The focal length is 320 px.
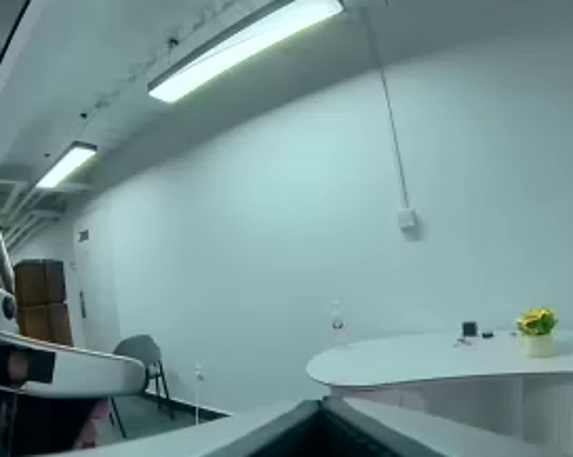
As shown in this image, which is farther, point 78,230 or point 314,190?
point 78,230

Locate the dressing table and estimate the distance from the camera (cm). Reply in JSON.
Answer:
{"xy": [468, 365], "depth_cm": 93.0}

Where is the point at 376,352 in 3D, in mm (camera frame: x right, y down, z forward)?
(380, 538, 1278)

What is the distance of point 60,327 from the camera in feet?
3.189

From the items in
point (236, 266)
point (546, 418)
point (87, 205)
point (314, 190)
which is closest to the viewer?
point (546, 418)

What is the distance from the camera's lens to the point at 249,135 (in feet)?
6.803

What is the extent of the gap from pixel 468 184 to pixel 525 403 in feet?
3.147

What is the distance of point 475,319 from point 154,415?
8.518 ft

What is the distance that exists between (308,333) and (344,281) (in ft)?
1.295

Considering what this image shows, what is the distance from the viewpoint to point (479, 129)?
1.293 m

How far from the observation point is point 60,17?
4.456ft

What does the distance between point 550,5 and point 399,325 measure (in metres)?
1.804

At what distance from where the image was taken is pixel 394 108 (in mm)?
1533

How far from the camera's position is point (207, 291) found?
2.256 m

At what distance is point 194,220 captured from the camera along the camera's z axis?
2.347m

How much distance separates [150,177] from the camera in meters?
2.720

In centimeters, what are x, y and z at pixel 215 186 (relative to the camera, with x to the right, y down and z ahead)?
(-49.9, -29.7, 223.5)

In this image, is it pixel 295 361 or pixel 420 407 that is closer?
pixel 420 407
